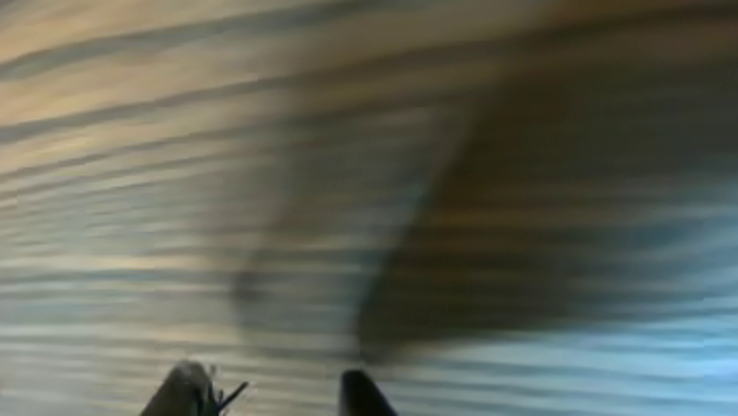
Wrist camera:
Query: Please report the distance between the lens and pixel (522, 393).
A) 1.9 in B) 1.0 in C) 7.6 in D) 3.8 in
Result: D
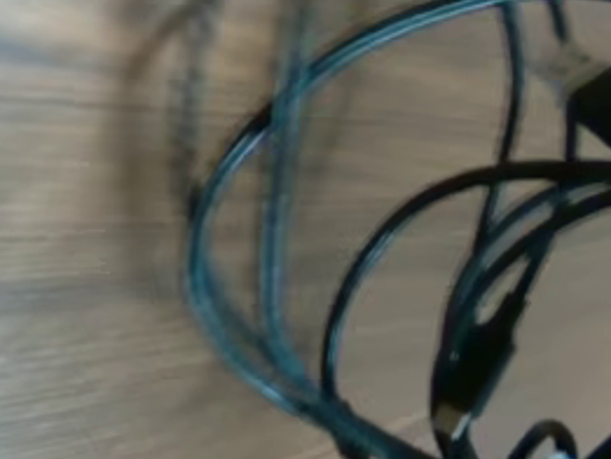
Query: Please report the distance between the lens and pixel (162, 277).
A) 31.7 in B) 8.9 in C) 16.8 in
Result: B
